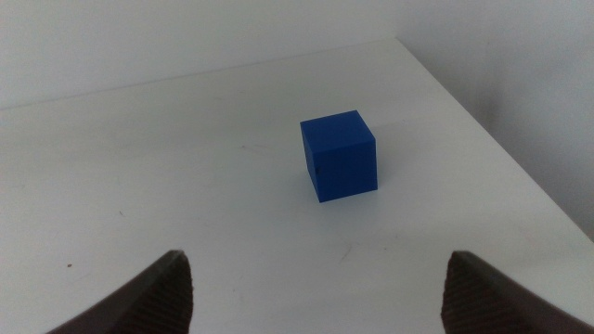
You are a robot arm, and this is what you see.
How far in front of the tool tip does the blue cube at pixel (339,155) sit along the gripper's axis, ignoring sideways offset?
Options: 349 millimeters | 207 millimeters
207 millimeters
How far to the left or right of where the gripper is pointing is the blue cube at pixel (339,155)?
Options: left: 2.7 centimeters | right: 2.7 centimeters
right: 2.7 centimeters
